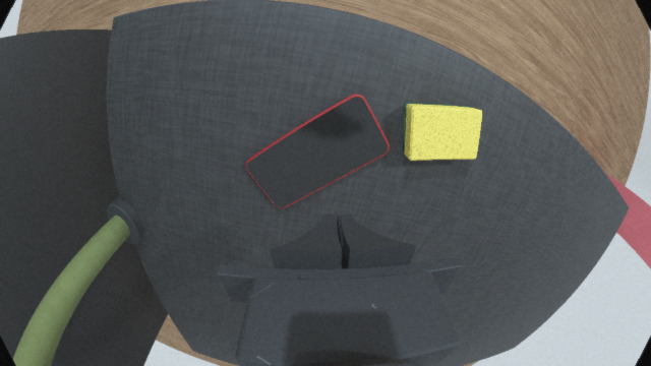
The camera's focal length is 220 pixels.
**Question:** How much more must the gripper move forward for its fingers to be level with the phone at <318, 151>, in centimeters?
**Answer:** Close to 11.5 cm.

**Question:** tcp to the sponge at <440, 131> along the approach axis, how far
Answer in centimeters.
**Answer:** 9.2 cm from the fingertips.

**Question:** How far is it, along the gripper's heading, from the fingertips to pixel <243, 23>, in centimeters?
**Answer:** About 12.8 cm, forward only.

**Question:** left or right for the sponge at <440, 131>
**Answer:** Right!

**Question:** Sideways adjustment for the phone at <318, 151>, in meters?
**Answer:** It comes to 0.011 m to the left.

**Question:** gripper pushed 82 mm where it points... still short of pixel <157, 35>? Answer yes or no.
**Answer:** yes

